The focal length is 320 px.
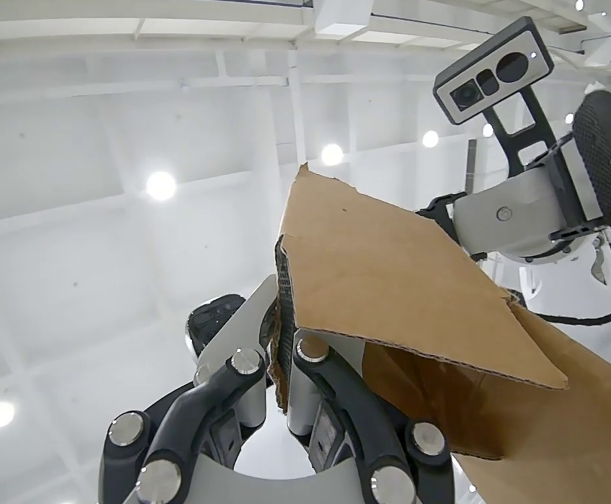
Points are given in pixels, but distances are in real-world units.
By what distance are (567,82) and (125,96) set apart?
19.833 ft

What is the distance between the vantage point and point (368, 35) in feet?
11.634

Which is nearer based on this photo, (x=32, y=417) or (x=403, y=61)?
(x=32, y=417)

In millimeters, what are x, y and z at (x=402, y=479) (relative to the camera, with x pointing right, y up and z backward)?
(19, -45, -59)

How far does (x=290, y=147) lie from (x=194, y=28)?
1.476 m

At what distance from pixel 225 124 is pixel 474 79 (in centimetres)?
366.7

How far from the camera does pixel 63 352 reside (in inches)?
126.48

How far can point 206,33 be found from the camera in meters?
3.091

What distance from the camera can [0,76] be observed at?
2.648 meters

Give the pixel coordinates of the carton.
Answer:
(397, 273)

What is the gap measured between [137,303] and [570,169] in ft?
12.899

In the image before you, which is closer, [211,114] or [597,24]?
[211,114]

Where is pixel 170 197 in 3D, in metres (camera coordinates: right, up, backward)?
(-1.492, 0.561, -3.408)

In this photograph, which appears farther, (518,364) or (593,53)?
(593,53)

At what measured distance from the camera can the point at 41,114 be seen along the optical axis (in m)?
2.828

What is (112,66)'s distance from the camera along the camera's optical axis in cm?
299.7

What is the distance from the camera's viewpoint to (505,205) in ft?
0.629

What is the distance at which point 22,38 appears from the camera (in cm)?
261.3
